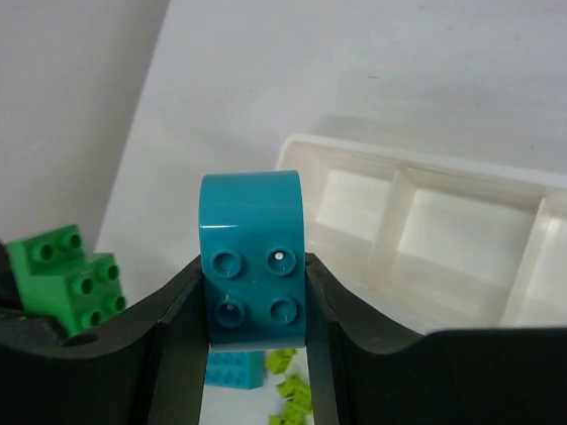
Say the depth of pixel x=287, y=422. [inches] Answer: 12.9 inches
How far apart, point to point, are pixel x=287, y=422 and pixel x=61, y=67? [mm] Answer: 565 millimeters
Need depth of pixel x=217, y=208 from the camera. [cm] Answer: 12.1 centimeters
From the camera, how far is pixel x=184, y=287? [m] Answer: 0.107 meters
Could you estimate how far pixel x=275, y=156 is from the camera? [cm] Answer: 40.0 centimeters
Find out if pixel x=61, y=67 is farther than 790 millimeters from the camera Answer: nope
